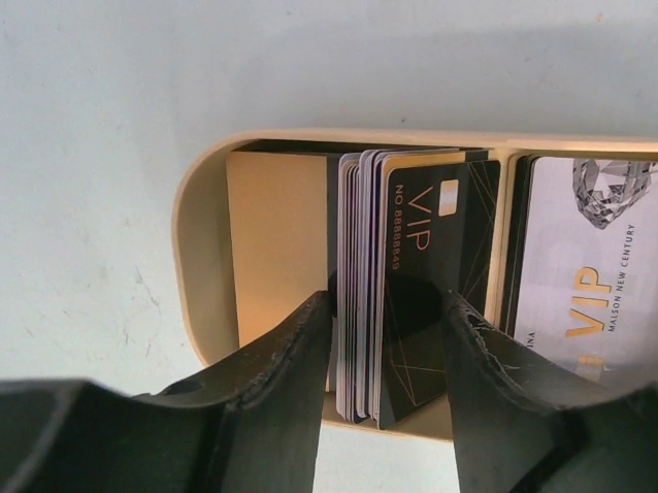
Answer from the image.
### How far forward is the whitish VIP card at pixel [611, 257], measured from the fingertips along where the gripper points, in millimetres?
9 millimetres

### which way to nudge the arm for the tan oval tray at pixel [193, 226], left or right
left

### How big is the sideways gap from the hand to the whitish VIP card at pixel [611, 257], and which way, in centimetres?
right 7.5 centimetres

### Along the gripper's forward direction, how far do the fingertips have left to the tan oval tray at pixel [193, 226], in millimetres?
20 millimetres

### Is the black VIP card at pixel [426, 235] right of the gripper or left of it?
right

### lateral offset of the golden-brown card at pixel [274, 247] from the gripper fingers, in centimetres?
left 3.7 centimetres

